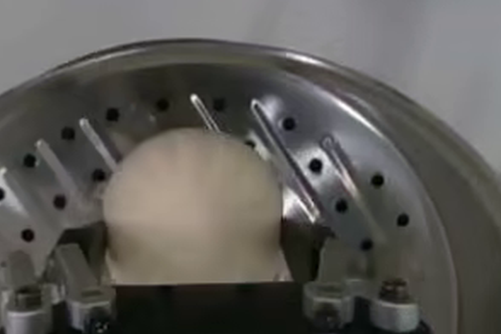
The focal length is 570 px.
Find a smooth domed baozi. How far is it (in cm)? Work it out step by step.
Pixel: (193, 198)
Opposite edges: (103, 210), (280, 201)
Span in the image = √((280 - 103)² + (210 - 201)²) = 177 px
Real span ≈ 7.6 cm
Distance = focal length × real span / span in the image = 570 × 7.6 / 177 = 24.5 cm
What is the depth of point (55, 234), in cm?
27.7
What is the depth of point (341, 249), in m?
0.192
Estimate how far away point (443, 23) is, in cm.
43.0
